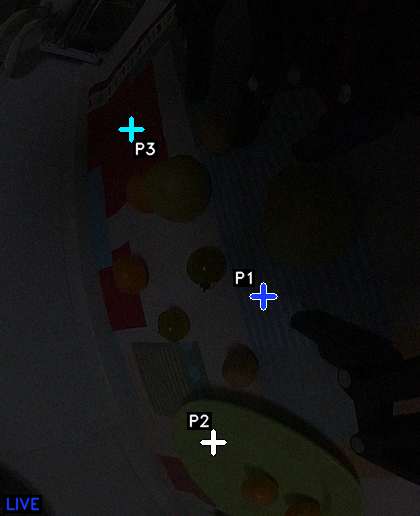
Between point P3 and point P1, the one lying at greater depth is point P3.
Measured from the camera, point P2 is 8.3 in away.
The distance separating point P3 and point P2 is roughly 14.8 in.
